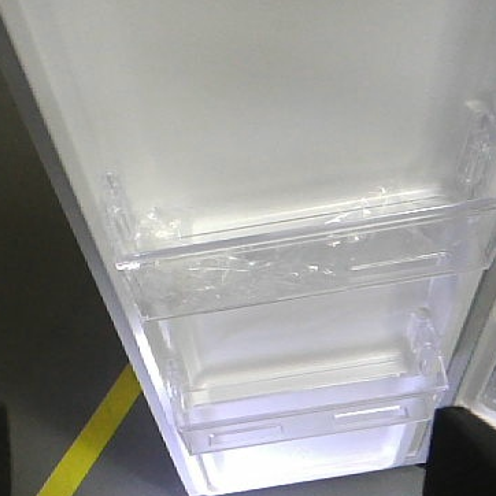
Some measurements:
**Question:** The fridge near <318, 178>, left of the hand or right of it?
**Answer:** My answer: right.

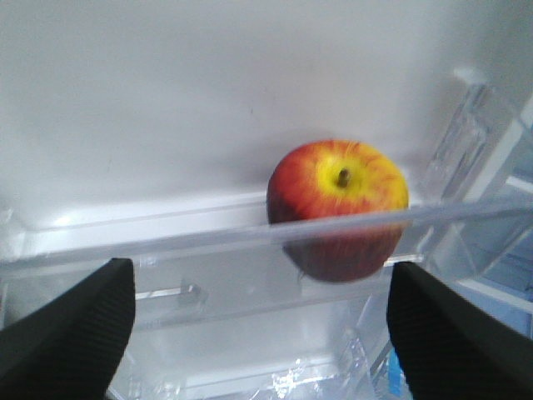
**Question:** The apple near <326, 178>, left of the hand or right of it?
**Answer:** My answer: right.

